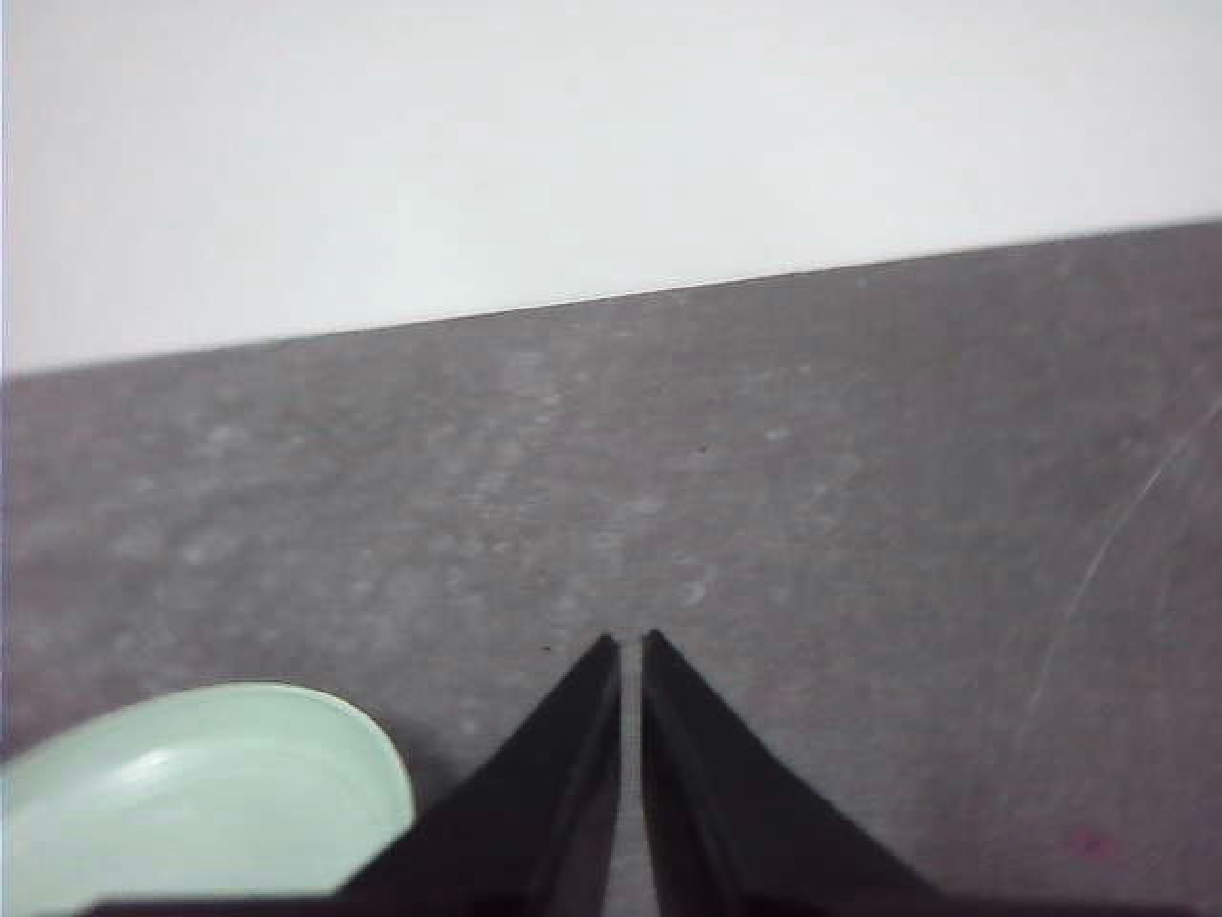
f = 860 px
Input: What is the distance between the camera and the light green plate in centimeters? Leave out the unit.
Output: 31.4
